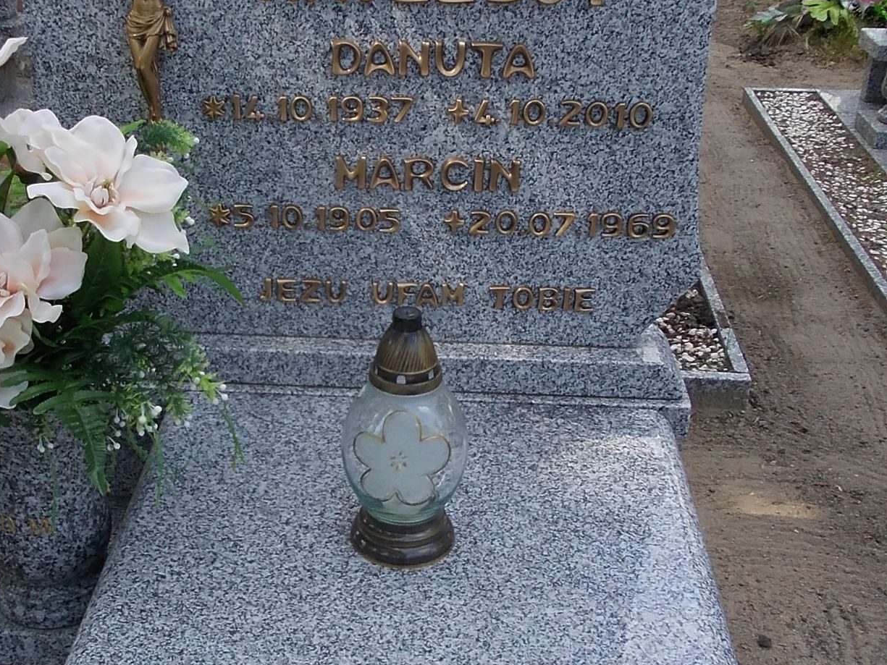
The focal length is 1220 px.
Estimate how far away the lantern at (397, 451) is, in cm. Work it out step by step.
Edge pixels: (403, 305), (403, 566)
True span ~ 28.3 cm
Span in pixels = 566 - 305 = 261 px
Depth = focal length * true span / span in pixels = 1220 * 28.3 / 261 = 132.3 cm
